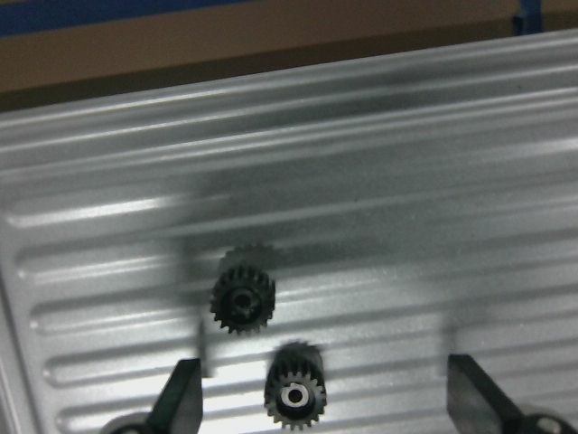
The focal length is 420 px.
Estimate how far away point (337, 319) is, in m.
0.149
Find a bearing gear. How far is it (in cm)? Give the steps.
Location: (244, 293)
Edge pixels: (239, 333), (246, 265)
Size in pixels = √((246 − 239)² + (333 − 265)²) = 68 px
Actual size ≈ 2.2 cm
Distance = focal length × actual size ÷ size in pixels = 420 × 2.2 ÷ 68 = 13.6 cm
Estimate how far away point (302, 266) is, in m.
0.146
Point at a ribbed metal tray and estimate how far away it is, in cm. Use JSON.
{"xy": [406, 183], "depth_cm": 14.2}
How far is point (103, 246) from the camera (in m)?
0.144
